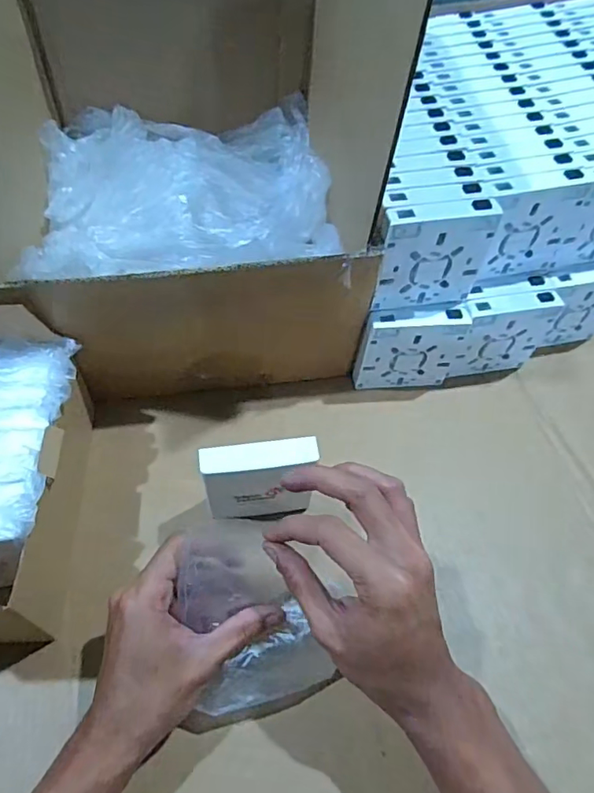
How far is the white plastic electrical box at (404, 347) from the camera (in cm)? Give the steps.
Opposite edges: (360, 346), (468, 334)
Real size ≈ 10.2 cm
Size in the image = √((468 - 360)² + (346 - 334)²) = 109 px
Focal length ≈ 520 px
Depth = focal length × real size / size in the image = 520 × 10.2 / 109 = 48.7 cm
